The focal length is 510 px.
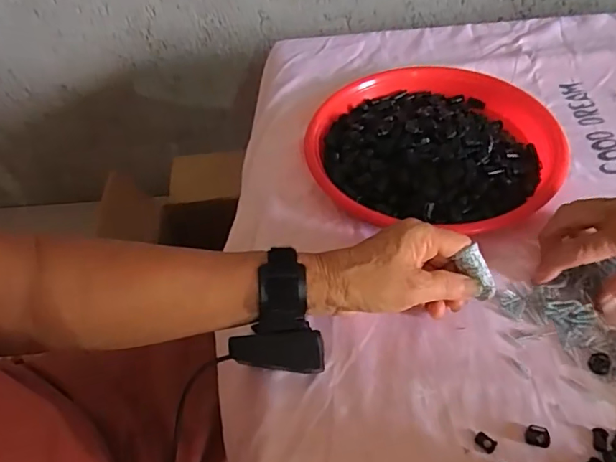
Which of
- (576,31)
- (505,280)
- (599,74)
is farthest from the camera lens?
(576,31)

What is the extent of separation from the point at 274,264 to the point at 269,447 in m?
0.13

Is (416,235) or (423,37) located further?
(423,37)

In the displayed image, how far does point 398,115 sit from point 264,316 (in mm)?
277

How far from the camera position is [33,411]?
0.29 meters

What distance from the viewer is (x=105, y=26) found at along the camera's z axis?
2.875 ft

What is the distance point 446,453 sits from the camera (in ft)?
1.15

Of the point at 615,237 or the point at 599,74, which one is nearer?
the point at 615,237

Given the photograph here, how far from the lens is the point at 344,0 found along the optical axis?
87.8 centimetres

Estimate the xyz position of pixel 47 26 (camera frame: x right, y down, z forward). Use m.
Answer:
(-0.441, -0.347, 0.870)

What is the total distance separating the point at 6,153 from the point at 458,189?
96.3 cm

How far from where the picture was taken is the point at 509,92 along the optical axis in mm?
579

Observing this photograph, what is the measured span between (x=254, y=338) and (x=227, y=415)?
0.08 m

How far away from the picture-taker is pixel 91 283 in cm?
36.0

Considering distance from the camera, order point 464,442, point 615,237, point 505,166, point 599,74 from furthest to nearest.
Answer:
point 599,74, point 505,166, point 615,237, point 464,442

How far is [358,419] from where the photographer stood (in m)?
0.37

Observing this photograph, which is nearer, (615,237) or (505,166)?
(615,237)

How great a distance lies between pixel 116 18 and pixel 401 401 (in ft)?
2.61

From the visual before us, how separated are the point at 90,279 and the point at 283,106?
0.34 meters

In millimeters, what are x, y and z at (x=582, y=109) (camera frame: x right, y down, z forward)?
(310, -137, 580)

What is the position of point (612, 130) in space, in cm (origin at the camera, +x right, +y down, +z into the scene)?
(32.8, -10.8, 55.2)

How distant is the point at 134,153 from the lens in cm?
110.8

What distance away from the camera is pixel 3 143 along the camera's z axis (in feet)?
3.41
